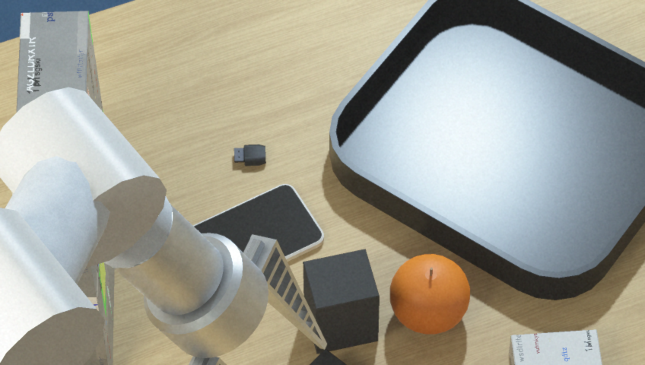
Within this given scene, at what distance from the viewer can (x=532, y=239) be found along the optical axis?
79.93 inches

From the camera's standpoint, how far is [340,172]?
205.4cm

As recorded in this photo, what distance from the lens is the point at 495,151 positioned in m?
2.082

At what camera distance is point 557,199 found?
2053 millimetres

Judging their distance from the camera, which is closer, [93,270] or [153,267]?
[153,267]

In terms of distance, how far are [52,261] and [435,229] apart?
67.1 cm

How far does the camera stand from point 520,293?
2.003 metres

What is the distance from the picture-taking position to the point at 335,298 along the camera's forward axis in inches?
75.31

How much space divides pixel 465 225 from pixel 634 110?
0.201 metres

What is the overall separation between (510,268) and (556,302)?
52 mm

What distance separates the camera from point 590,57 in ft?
6.985

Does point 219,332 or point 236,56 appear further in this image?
point 236,56

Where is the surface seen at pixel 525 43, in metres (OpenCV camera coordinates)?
(0.188, -0.129, 2.148)

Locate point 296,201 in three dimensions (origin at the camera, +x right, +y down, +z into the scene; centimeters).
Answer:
(-2.3, 1.7, 204.7)

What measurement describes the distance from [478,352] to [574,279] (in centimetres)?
10.3

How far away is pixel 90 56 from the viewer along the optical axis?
1844mm

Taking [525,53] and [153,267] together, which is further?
[525,53]

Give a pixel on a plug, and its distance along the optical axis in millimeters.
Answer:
(250, 155), 2072 millimeters
